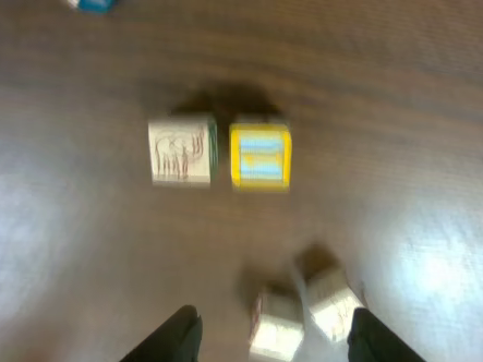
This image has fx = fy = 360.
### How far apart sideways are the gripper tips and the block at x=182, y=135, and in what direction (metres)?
Left by 0.046 metres

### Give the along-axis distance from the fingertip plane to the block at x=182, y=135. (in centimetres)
10.1 centimetres

